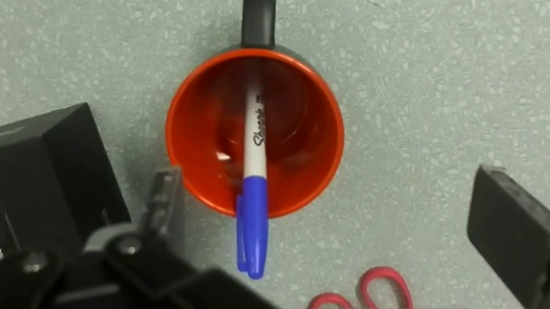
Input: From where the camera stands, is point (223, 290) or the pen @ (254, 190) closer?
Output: Point (223, 290).
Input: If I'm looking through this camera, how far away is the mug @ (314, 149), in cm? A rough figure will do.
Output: 30 centimeters.
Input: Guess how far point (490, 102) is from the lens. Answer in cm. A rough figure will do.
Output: 35 centimeters.
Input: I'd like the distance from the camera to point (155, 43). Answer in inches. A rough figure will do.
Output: 13 inches.
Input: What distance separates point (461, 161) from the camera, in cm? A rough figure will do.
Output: 36 centimeters.
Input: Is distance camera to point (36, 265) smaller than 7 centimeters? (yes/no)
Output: No.
